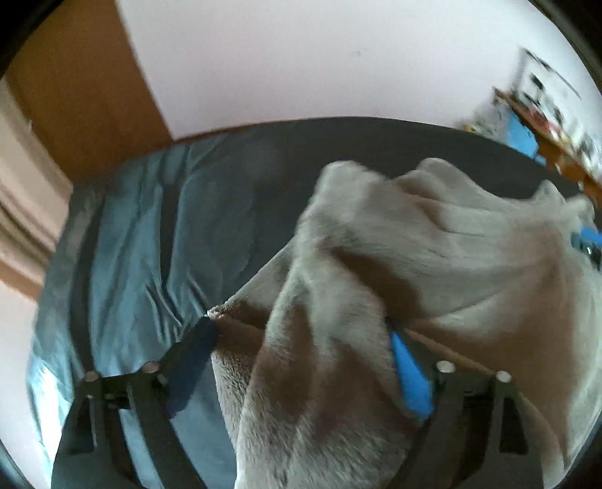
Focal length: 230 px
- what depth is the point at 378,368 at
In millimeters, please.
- I'd say 92 millimeters.
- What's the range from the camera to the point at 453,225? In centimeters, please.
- Its depth is about 14.0 centimeters.
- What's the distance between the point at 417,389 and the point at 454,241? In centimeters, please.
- Straight line: 10.8 centimeters.
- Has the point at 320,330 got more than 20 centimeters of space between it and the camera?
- no
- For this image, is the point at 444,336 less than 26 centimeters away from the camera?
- yes
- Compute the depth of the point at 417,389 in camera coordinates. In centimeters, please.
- Close to 6.6 centimeters.
